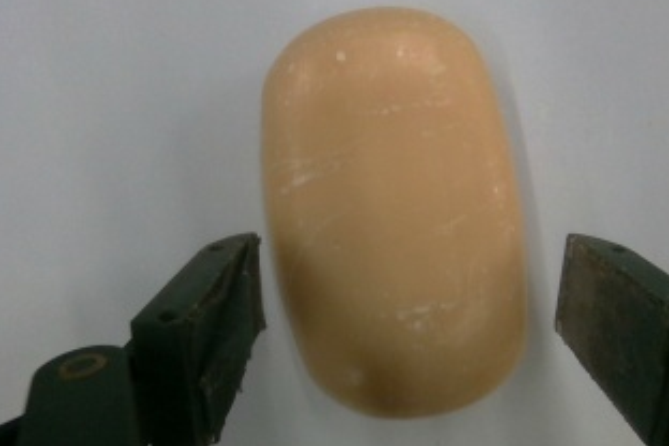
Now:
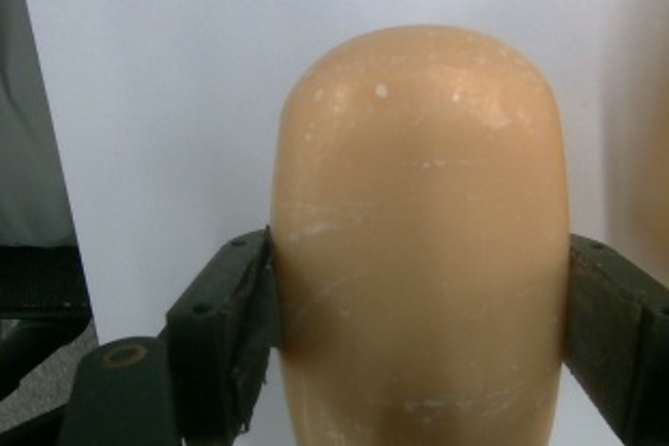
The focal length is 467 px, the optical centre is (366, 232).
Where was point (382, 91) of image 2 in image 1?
moved
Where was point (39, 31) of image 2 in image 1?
out of view
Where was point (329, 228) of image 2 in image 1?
moved
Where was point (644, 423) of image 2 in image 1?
on the gripper
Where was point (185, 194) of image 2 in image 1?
out of view
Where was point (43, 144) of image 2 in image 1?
out of view
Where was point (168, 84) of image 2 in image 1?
out of view
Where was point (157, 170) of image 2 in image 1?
out of view
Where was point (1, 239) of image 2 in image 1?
out of view
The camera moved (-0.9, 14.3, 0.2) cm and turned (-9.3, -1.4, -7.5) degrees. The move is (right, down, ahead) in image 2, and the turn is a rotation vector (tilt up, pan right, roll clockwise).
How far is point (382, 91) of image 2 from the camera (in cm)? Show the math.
Match in image 1: it moved, so can't triangulate
Depth by eye ≈ 6.8 cm
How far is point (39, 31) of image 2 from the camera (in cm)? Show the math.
Match in image 1: out of view, so can't triangulate
Depth by eye ≈ 14.6 cm
